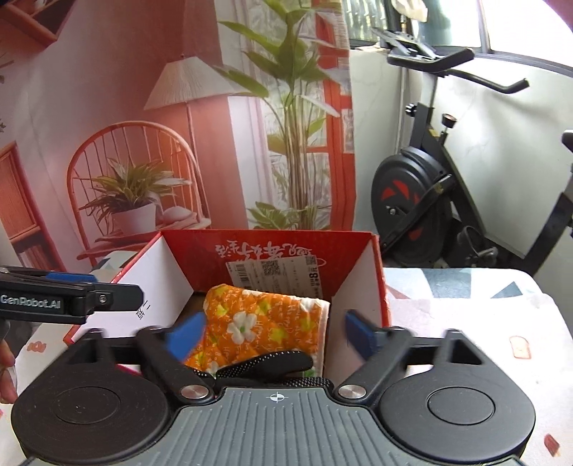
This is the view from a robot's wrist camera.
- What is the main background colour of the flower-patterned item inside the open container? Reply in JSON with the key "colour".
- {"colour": "orange"}
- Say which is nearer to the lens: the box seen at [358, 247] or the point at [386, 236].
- The box seen at [358, 247].
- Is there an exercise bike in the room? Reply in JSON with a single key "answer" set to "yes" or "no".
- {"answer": "yes"}
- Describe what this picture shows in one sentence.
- A gripper is in front of an open box holding a floral-patterned item, in a room with plants, a lamp, a rounded-back chair and an exercise bike.
